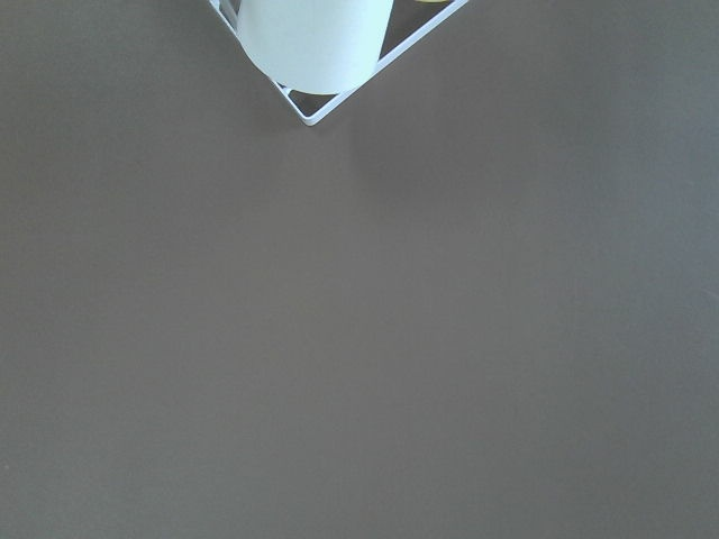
> Estimate how far from the lens the spot at x=75, y=305 is.
a. 0.36 m b. 0.54 m
a. 0.36 m
> Guess how far the spot at x=303, y=26 is from the lens.
a. 0.24 m b. 0.40 m
a. 0.24 m
> Checking: how far is the spot at x=427, y=104 from my camera right now?
a. 0.35 m b. 1.05 m c. 0.51 m d. 0.73 m
a. 0.35 m
